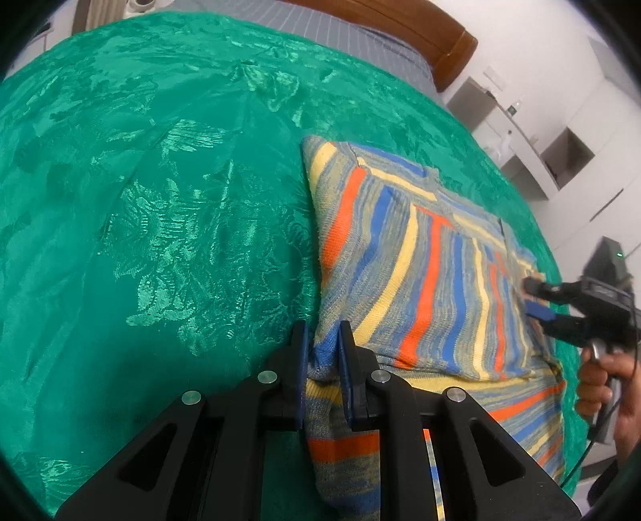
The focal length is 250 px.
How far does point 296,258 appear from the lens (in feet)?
0.39

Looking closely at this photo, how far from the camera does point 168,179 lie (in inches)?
4.01

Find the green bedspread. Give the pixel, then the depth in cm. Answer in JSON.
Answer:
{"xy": [160, 224], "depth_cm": 9.1}

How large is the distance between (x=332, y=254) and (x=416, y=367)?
0.235 feet

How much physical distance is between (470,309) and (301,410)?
14.1cm

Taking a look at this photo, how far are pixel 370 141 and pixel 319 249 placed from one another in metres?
0.16

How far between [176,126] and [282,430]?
17.0 centimetres

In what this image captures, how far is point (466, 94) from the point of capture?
1.17 metres

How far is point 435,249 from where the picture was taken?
0.16 metres

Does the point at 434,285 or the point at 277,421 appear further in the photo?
the point at 434,285

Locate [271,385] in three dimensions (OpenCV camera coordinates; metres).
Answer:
(-0.014, 0.038, 0.070)

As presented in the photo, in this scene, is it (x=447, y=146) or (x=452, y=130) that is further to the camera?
(x=452, y=130)

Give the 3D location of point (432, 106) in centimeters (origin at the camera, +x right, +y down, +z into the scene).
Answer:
(34.5, -47.3, 56.8)

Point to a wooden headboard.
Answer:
[421,36]

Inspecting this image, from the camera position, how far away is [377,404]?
0.07m

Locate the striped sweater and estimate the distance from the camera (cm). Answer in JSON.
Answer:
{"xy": [433, 273], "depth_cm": 14.9}

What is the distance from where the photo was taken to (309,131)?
17.8 cm

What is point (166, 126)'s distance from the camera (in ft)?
0.38

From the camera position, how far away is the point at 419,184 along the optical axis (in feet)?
0.69

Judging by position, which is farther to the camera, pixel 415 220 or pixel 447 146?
pixel 447 146
